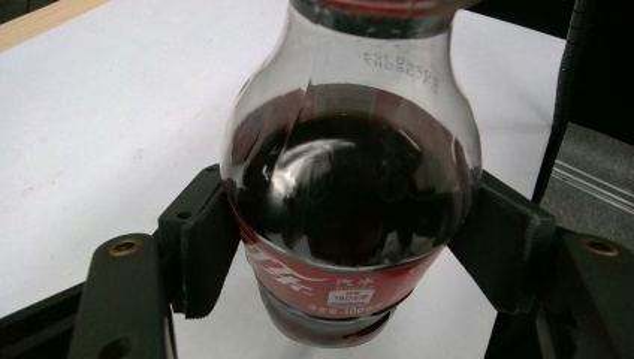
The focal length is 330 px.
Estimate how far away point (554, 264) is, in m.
0.071
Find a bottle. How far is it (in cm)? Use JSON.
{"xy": [350, 169], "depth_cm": 6.5}
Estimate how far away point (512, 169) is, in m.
0.255
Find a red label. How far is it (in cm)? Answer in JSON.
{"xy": [329, 293], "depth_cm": 8.0}
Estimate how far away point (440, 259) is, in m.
0.214
